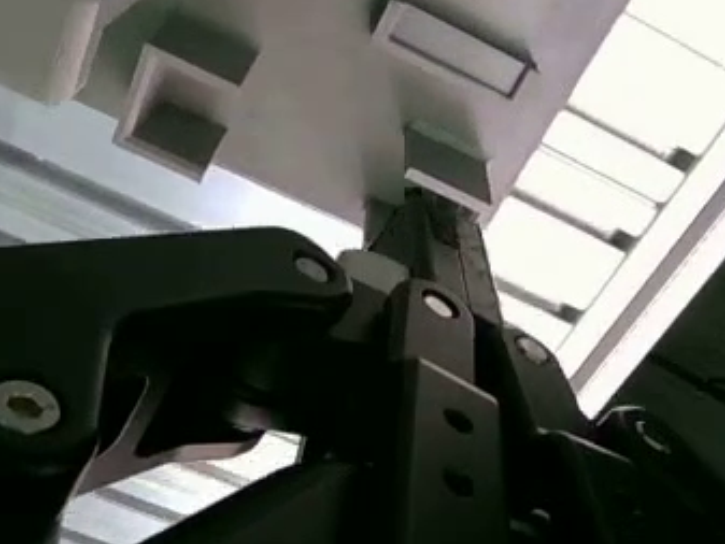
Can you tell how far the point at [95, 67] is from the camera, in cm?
31.3 cm.
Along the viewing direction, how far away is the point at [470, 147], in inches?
12.6 in.
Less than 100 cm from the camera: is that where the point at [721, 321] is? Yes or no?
No.
